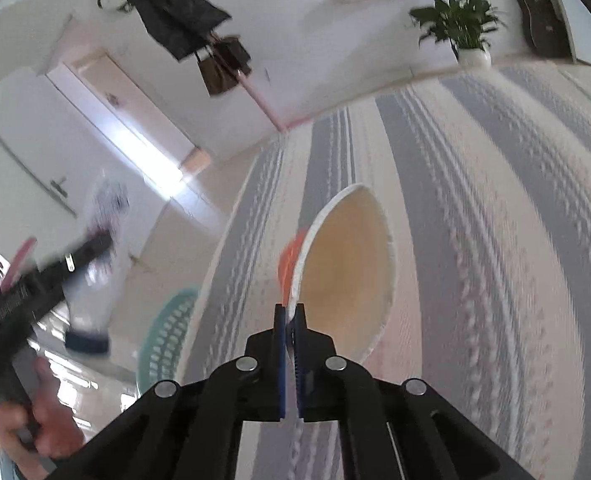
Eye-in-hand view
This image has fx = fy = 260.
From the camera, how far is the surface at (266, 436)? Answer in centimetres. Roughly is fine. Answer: 16 centimetres
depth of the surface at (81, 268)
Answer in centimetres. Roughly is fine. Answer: 13 centimetres
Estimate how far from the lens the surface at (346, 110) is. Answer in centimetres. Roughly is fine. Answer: 42 centimetres
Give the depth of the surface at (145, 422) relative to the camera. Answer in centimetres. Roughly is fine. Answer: 5 centimetres
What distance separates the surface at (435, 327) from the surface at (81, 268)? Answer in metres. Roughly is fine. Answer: 0.25 metres
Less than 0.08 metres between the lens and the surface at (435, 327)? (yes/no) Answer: no
